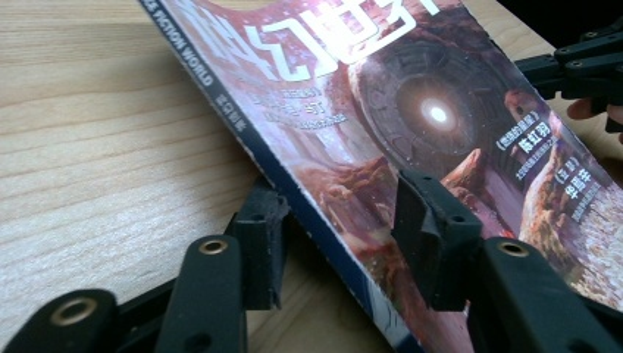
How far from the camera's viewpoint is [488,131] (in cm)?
17.1

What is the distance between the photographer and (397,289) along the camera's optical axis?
0.298ft

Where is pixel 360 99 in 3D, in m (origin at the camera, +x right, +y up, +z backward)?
(0.023, 0.037, -0.151)

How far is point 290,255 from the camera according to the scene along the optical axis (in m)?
0.105

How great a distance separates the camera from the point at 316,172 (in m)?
0.102

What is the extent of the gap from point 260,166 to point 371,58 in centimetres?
11.1

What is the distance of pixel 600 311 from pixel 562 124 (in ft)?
0.525

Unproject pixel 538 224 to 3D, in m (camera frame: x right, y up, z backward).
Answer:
(0.105, -0.022, -0.147)

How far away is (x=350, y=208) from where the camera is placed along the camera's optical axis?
0.100 metres

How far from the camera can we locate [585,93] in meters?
0.174

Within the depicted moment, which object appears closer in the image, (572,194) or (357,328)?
(357,328)

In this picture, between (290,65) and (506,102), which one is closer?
(290,65)

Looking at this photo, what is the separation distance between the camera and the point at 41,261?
0.081 metres

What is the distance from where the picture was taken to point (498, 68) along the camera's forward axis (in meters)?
0.181

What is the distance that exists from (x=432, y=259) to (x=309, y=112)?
0.074 meters

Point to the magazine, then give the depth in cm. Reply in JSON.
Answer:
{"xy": [353, 44], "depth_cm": 17.0}

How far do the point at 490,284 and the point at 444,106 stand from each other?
0.128 metres
